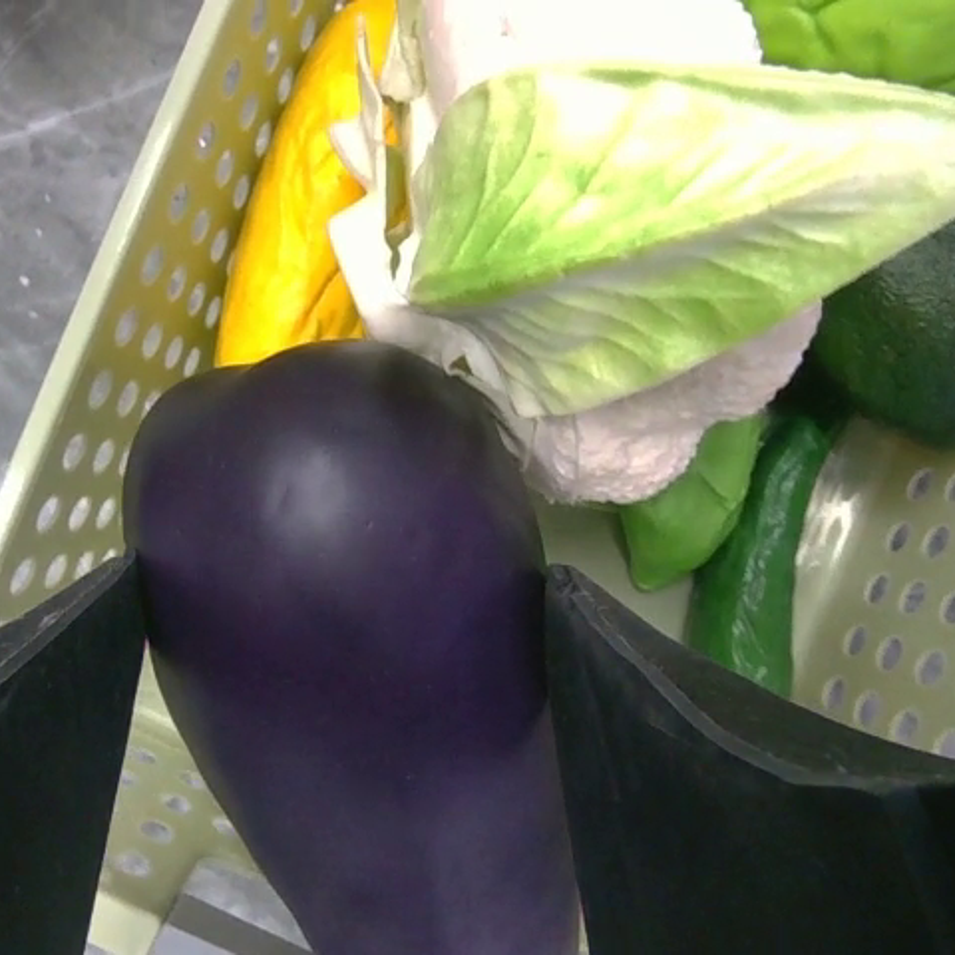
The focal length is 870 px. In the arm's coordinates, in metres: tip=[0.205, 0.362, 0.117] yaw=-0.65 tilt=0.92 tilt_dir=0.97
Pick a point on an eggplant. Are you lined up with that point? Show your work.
Eggplant: at (329, 526)
Spot straight below the gripper: (344, 581)
Error right in the image ~ 0.001 m
Error up in the image ~ 0.010 m
Image right, in the arm's axes = (cos(yaw), sin(yaw)) = (cos(-0.65), sin(-0.65)) = (0.796, -0.605)
Image up, in the arm's axes = (-sin(yaw), cos(yaw)) = (0.605, 0.796)
Move = error right * image right + error up * image up = 0.001 * (0.796, -0.605) + 0.010 * (0.605, 0.796) = (0.007, 0.007) m
New position = tip + move = (0.205, 0.362) + (0.007, 0.007) = (0.212, 0.369) m
Distance to move = sqrt(0.007**2 + 0.007**2) = 0.010 m
Lined up (within 0.02 m)? 0.010 < 0.02, so yes
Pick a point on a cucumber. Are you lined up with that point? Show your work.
Cucumber: at (739, 621)
Spot straight below the gripper: (344, 581)
Error right in the image ~ 0.091 m
Error up in the image ~ -0.016 m
Image right, in the arm's axes = (cos(yaw), sin(yaw)) = (cos(-0.65), sin(-0.65)) = (0.796, -0.605)
Image up, in the arm's axes = (-sin(yaw), cos(yaw)) = (0.605, 0.796)
Move = error right * image right + error up * image up = 0.091 * (0.796, -0.605) + (-0.016) * (0.605, 0.796) = (0.063, -0.068) m
New position = tip + move = (0.205, 0.362) + (0.063, -0.068) = (0.268, 0.294) m
Distance to move = sqrt(0.063**2 + (-0.068)**2) = 0.093 m
Lined up (within 0.02 m)? 0.093 >= 0.02, so no
